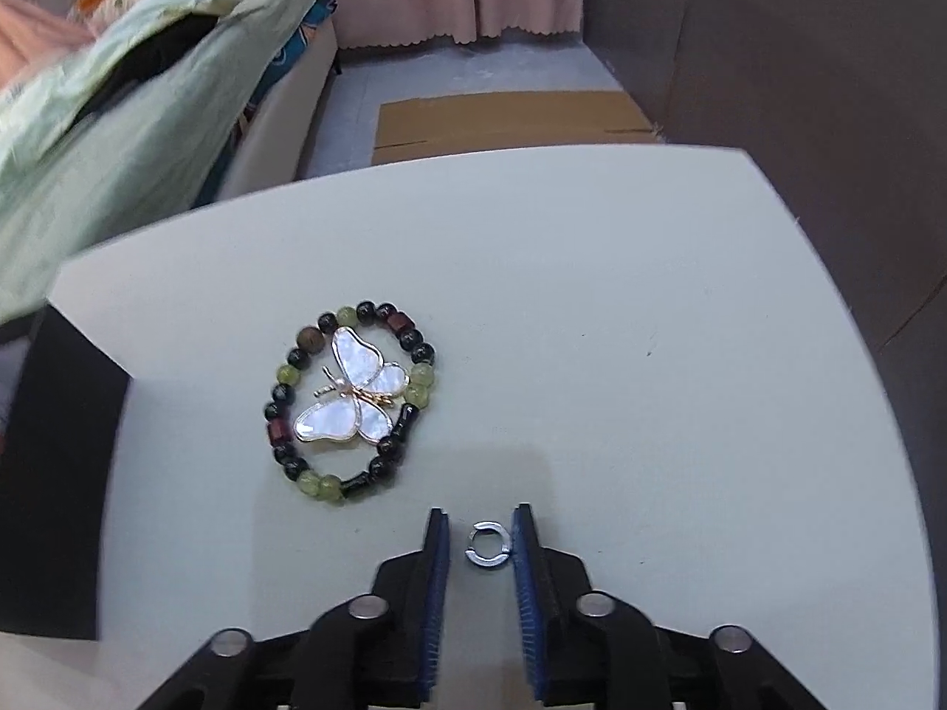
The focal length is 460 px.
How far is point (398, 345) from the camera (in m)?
0.157
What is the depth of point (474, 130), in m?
0.941
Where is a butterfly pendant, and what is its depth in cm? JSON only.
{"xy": [370, 382], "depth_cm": 15.0}
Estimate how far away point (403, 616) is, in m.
0.076
